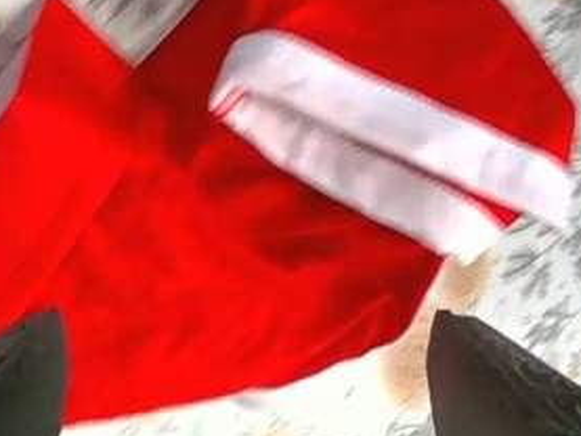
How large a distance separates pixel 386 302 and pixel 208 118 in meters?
0.110

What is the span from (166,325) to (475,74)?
4.89 inches

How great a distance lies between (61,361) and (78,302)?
121 mm

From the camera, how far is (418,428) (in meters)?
0.376

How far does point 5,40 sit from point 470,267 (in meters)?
0.218

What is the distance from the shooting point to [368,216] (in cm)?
31.3

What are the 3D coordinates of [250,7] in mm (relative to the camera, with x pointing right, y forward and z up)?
(-12, 261, 61)

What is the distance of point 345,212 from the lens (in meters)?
0.307

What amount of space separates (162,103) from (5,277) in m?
0.070

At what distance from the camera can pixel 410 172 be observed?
0.920ft

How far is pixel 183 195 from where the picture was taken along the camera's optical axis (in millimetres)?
266

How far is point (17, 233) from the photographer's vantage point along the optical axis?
0.239 metres

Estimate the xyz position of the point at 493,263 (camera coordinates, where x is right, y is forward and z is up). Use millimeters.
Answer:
(89, 398, -20)

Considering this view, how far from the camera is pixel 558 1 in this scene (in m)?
0.412

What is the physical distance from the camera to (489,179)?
0.282 metres

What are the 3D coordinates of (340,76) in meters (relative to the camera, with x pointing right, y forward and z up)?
(0.014, 0.263, 0.041)

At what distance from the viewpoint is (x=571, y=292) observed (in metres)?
0.435
